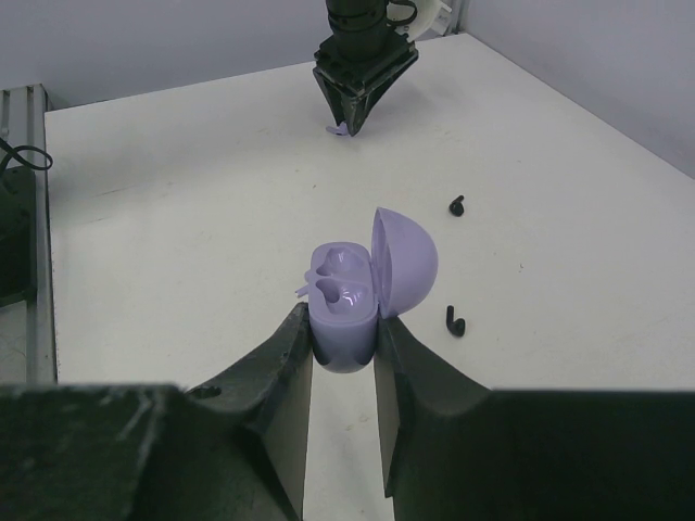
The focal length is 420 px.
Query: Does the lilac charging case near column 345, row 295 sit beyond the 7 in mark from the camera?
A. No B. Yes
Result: A
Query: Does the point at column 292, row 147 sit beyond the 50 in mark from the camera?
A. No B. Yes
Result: A
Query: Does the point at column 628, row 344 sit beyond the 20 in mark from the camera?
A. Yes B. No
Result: B
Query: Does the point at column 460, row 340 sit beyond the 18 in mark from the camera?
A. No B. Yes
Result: A
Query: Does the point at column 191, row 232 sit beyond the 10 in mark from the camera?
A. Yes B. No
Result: A
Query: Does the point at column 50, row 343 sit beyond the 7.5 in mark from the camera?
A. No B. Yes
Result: B
